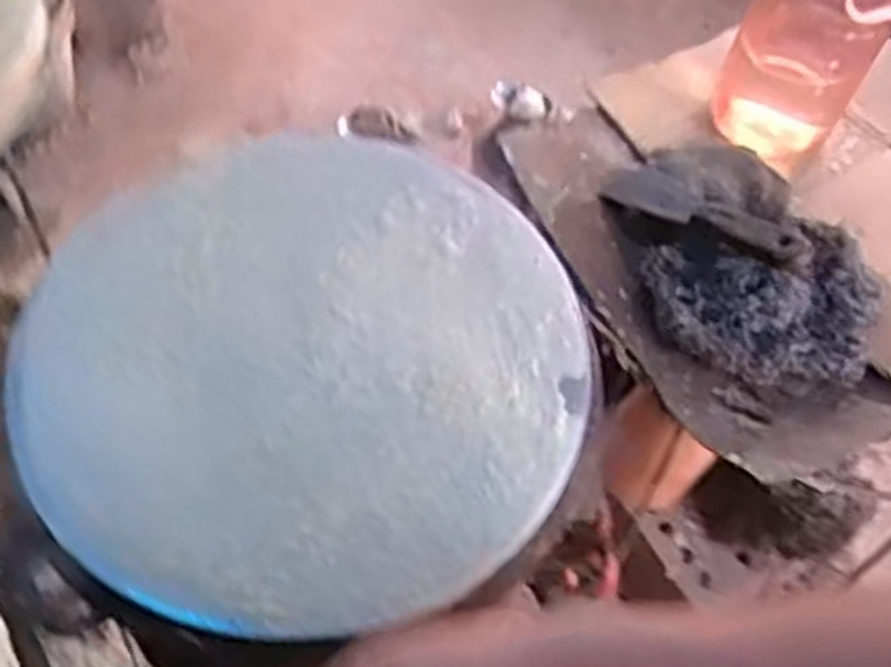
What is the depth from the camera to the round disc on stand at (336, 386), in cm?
64.2
